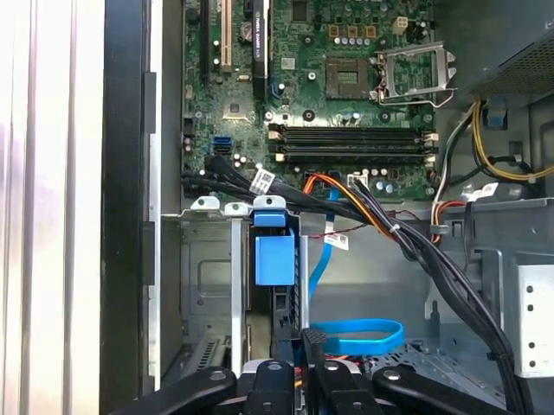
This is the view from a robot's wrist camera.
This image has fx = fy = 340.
(1) How much distance separates the camera from the drive cage at pixel 212,277? Reply in plain English.
Solution: I'd say 0.335m.
(2) Do you think the surface at 419,284 or the disk at pixel 274,260 is closer to the camera? Reply in plain English.
Solution: The disk at pixel 274,260 is the nearer one.
(3) What is the distance between the camera and the surface at 193,278? Reply in plain English.
Solution: 0.334m.
(4) Estimate the camera's range to the surface at 519,59. Reply in plain English.
Solution: 0.249m or so.
(5) Could you estimate how far the surface at 410,162 is from the camera? Reply in plain English.
Solution: The surface at 410,162 sits about 0.335m away.
(6) what depth is the surface at 275,85 at
Reply in plain English.
Solution: Roughly 0.331m from the viewpoint.
(7) Distance of the drive cage at pixel 212,277 relative to the disk at pixel 274,260? Reply in plain English.
Solution: It's about 0.167m.
